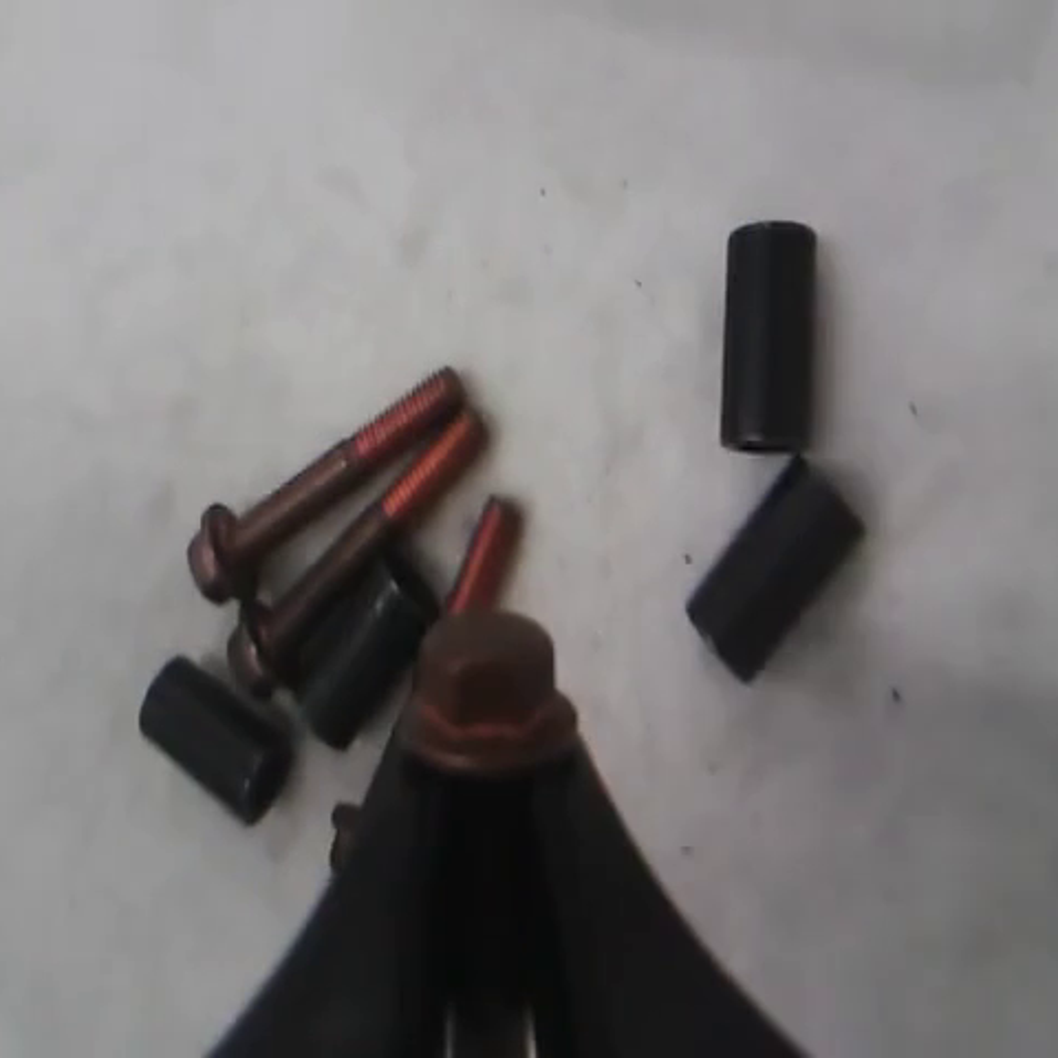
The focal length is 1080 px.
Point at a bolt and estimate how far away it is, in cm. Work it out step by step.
Location: (230, 545)
Edge pixels: (196, 582), (417, 384)
Apparent size = √((417 - 196)² + (582 - 384)²) = 297 px
Real size ≈ 6.6 cm
Distance = focal length · real size / apparent size = 1080 · 6.6 / 297 = 24.0 cm
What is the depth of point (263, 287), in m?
0.252
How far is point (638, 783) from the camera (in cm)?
21.8
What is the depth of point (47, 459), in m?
0.266
